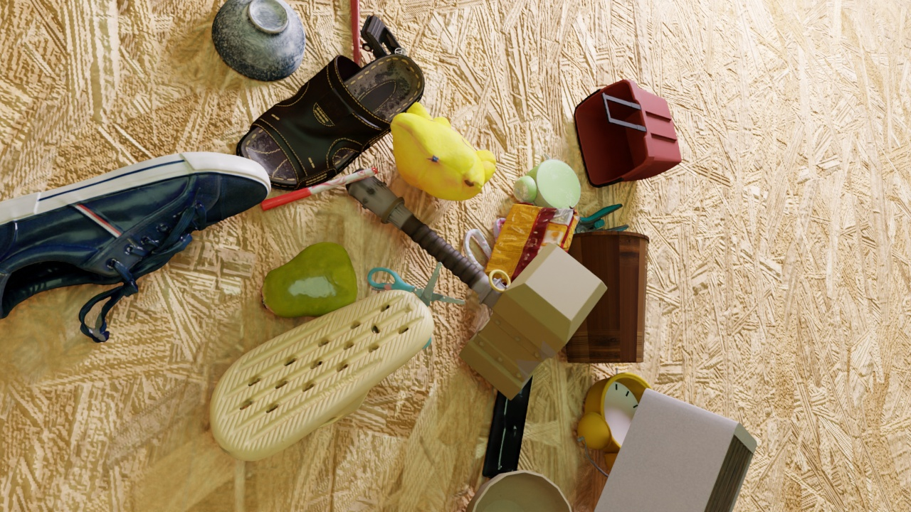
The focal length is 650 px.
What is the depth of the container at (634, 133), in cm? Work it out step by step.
Opposite edges: (615, 82), (639, 180)
Physical span across the line of sight ≈ 15.3 cm
Apparent span = √((639 − 615)² + (180 − 82)²) = 101 px
Distance from the camera = focal length × physical span / apparent span = 650 × 15.3 / 101 = 98.5 cm
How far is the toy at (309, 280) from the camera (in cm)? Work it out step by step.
Opposite edges: (261, 288), (357, 288)
Physical span across the line of sight ≈ 11.0 cm
Apparent span = 357 − 261 = 96 px
Distance from the camera = focal length × physical span / apparent span = 650 × 11.0 / 96 = 74.5 cm
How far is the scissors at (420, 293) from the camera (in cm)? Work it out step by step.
Opposite edges: (367, 274), (464, 302)
Physical span across the line of sight ≈ 12.1 cm
Apparent span = √((464 − 367)² + (302 − 274)²) = 101 px
Distance from the camera = focal length × physical span / apparent span = 650 × 12.1 / 101 = 77.9 cm
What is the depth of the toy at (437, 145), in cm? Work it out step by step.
Opposite edges: (391, 122), (481, 191)
Physical span across the line of sight ≈ 14.0 cm
Apparent span = √((481 − 391)² + (191 − 122)²) = 113 px
Distance from the camera = focal length × physical span / apparent span = 650 × 14.0 / 113 = 80.5 cm
